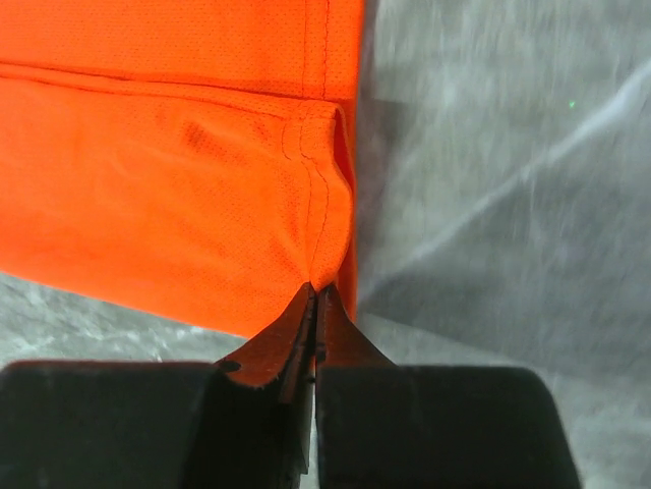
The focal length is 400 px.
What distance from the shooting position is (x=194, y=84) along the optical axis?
5.11 inches

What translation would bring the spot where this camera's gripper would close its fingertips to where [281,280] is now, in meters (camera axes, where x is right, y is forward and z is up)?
(-0.014, 0.003, 0.004)

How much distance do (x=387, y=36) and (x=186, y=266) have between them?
11.7 centimetres

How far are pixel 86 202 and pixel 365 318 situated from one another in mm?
128

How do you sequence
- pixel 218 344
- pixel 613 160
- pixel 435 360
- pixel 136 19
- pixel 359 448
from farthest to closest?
pixel 218 344 > pixel 435 360 > pixel 136 19 > pixel 613 160 > pixel 359 448

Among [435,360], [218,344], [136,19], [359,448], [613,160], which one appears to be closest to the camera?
[359,448]

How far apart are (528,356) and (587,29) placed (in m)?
0.10

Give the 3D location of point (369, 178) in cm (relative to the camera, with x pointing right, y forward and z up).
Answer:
(1.2, 12.7, 2.0)

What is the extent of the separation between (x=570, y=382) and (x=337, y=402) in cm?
13.4

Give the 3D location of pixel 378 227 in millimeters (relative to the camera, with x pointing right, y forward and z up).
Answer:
(15, 134, 5)

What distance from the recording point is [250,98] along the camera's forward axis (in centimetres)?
12.4

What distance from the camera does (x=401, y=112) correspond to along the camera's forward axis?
115 mm

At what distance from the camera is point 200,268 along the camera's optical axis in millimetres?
165

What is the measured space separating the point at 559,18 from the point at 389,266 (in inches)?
3.28

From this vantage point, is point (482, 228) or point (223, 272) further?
point (223, 272)

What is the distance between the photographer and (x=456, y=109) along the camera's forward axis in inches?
4.32

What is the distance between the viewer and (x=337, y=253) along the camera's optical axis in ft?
0.43

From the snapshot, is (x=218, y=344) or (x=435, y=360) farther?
(x=218, y=344)

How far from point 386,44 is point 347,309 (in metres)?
0.09

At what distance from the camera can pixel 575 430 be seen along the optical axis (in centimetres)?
14.2

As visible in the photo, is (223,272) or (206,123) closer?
(206,123)

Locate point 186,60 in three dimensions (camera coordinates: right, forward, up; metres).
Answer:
(-0.047, 0.127, 0.058)

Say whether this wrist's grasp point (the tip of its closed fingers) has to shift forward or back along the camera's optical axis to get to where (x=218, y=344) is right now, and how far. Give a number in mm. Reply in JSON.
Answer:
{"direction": "forward", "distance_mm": 40}

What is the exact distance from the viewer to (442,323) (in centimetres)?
14.1

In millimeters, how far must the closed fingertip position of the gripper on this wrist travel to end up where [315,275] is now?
14

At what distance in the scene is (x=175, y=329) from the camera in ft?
0.64

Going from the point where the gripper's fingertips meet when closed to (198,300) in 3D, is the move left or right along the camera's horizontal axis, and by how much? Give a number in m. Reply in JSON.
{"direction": "left", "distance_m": 0.053}
